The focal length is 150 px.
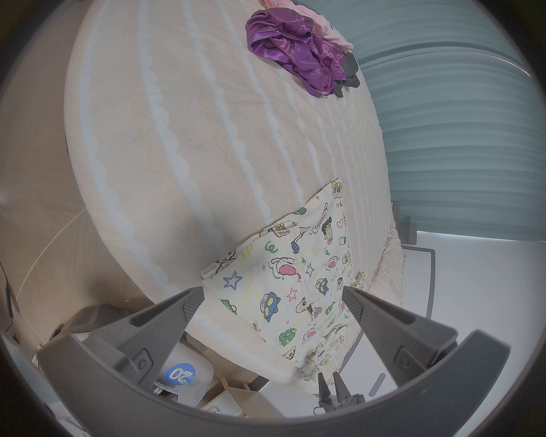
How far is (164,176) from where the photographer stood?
12.2cm

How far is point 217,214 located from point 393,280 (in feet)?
3.739

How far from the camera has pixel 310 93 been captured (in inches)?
10.53

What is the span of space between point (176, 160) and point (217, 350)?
0.272 meters

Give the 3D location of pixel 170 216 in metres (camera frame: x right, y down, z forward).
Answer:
(-0.101, -0.002, 0.129)

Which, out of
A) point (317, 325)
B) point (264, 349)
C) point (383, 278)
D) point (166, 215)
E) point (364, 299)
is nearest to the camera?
point (364, 299)

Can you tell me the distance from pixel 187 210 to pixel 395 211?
1.829 m

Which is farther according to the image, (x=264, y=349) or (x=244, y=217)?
(x=264, y=349)

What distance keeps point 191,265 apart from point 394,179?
1.754 meters

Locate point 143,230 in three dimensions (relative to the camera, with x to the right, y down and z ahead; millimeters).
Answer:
(-123, 11, 113)

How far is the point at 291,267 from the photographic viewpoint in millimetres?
225

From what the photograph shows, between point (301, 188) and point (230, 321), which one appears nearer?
point (230, 321)

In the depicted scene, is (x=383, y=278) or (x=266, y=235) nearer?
(x=266, y=235)

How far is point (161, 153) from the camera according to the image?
0.385 ft

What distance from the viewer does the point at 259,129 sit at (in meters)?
0.191

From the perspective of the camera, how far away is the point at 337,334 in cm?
42.3

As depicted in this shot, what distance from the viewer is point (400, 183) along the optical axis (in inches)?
46.42

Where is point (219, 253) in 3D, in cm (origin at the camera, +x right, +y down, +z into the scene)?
(-6.2, 4.1, 16.4)

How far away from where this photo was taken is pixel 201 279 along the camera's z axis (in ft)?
0.463

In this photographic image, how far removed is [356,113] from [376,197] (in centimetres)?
41.5

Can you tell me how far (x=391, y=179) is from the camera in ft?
4.015

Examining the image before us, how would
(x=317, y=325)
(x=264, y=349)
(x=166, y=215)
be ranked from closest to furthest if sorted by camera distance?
(x=166, y=215)
(x=264, y=349)
(x=317, y=325)

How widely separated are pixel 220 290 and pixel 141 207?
11.9cm
